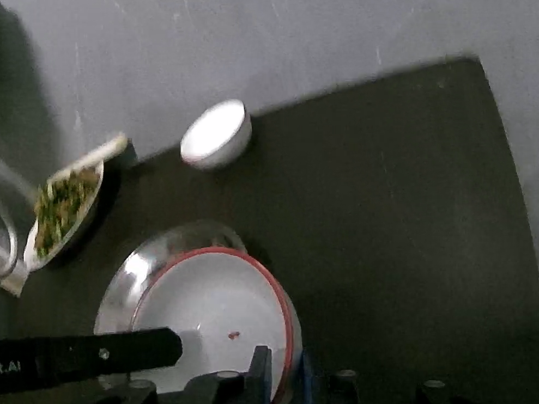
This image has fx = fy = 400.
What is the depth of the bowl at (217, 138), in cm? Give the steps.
Physical span ~ 8.5 cm
Opposite edges: (183, 160), (249, 116)
Apparent span = sqrt((249 - 183)**2 + (160 - 116)**2) = 79 px
Depth = focal length * physical span / apparent span = 400 * 8.5 / 79 = 43.0 cm
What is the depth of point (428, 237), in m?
0.264
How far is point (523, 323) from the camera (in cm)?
20.0
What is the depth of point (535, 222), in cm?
53.0
